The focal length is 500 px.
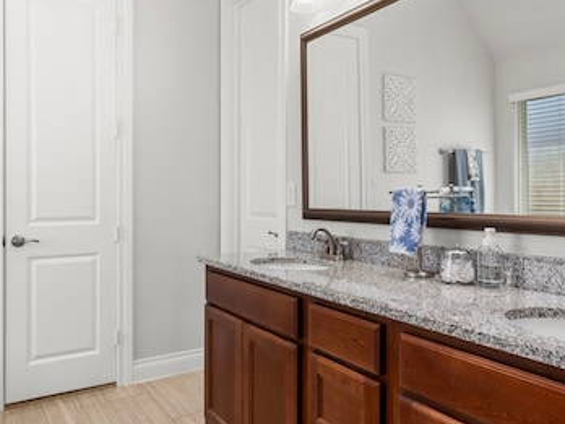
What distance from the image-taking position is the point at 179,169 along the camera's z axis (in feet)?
10.3

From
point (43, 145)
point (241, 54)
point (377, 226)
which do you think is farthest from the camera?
point (241, 54)

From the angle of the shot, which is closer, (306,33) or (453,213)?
(453,213)

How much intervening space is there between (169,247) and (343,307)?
1906 millimetres

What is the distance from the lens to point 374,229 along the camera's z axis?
2.12 metres

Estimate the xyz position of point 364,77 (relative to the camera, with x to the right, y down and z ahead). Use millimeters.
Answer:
(349, -577, 2115)

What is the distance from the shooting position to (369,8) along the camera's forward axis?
6.73 feet

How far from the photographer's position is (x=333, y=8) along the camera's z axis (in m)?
2.28

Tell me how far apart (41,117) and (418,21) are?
2013 millimetres

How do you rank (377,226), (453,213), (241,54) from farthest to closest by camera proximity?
(241,54) > (377,226) > (453,213)

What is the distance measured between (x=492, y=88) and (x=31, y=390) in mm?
2694

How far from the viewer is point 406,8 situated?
6.24 feet

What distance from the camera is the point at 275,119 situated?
114 inches

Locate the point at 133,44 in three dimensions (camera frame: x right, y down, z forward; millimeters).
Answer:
(-895, -1008, 2948)

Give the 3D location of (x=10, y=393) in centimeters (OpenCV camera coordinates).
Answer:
(-145, 97, 264)

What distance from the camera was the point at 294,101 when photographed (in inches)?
101

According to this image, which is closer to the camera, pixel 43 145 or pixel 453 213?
pixel 453 213

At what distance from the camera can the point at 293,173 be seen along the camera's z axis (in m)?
2.60

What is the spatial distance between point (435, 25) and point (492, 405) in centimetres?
133

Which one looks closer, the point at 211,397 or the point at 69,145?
the point at 211,397

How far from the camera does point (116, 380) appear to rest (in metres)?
2.96

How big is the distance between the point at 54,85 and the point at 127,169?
61cm

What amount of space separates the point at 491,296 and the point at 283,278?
636 millimetres
